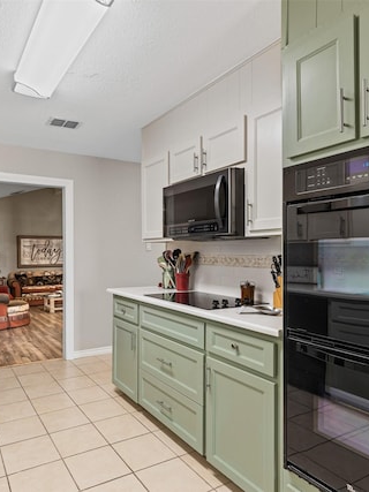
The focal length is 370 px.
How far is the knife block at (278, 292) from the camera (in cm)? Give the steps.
Endpoints: (278, 275), (277, 309)
Real size ≈ 19.5 cm
Size in pixels = √((278 − 277)² + (309 − 275)²) = 34 px
Depth = focal length × real size ÷ size in pixels = 370 × 19.5 ÷ 34 = 212.2 cm
